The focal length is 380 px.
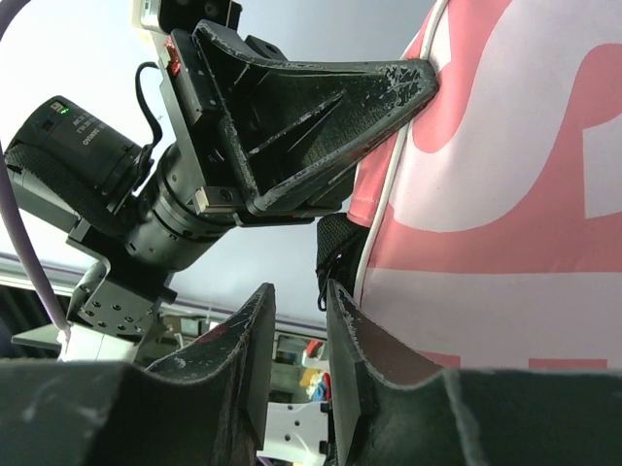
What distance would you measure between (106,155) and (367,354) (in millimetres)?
195

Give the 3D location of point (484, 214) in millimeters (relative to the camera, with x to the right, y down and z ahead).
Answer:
(51, -7, 112)

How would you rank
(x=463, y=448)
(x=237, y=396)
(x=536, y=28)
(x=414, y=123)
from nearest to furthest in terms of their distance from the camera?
(x=463, y=448), (x=237, y=396), (x=536, y=28), (x=414, y=123)

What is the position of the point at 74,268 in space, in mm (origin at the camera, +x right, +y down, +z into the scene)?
(-492, 67, 785)

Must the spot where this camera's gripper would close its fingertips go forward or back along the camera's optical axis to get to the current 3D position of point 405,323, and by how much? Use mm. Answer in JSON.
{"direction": "back", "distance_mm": 19}

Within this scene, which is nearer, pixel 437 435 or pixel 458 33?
pixel 437 435

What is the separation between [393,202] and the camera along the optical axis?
0.129 meters

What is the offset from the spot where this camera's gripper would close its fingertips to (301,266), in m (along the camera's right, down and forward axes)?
(-0.014, 0.037, 0.571)

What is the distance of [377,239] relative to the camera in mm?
133

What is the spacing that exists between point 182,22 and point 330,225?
0.142 meters

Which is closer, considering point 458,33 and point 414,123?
point 458,33

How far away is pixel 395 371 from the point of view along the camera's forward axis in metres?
0.068

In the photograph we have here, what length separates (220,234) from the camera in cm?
22.5

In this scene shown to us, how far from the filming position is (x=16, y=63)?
18.60 inches

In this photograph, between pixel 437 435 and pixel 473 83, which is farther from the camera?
pixel 473 83

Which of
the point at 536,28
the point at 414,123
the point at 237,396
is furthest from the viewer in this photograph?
the point at 414,123

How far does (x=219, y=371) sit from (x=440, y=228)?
8.1 cm

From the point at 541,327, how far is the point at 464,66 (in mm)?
80

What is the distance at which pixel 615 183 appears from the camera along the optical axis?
100 millimetres

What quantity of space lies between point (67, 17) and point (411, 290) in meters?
0.518

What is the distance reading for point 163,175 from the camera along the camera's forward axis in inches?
7.89

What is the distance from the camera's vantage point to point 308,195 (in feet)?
0.530

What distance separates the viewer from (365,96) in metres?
0.136

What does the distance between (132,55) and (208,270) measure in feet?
1.349

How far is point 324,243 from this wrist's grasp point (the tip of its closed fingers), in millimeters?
20

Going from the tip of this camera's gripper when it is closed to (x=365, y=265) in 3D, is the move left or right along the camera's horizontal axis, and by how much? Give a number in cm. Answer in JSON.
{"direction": "right", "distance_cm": 2.4}

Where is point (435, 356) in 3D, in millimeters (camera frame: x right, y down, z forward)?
(40, 39, 123)
